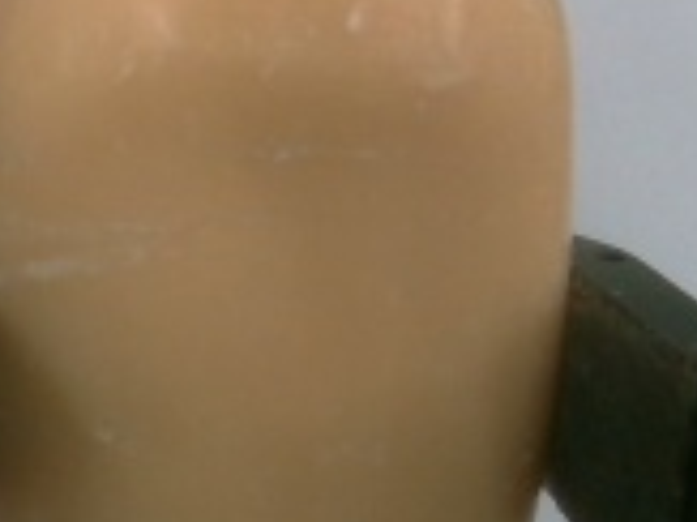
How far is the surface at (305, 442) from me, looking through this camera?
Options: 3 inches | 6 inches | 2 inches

3 inches

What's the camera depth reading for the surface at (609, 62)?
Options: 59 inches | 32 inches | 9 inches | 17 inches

9 inches

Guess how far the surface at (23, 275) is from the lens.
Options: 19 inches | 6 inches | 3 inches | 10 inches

3 inches

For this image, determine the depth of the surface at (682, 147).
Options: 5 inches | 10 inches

10 inches

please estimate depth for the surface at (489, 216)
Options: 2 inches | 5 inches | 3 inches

3 inches

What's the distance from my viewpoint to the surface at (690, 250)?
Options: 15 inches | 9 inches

9 inches

